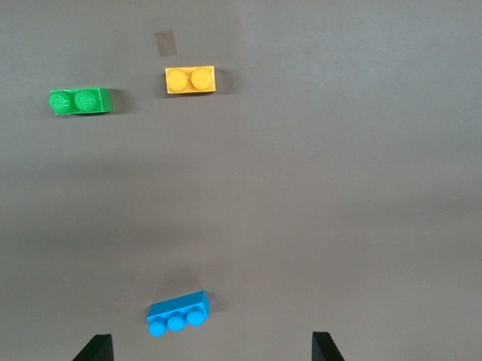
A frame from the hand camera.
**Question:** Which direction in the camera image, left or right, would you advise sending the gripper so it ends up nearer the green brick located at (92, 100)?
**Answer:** left

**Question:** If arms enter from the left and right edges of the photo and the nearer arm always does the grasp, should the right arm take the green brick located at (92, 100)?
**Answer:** no

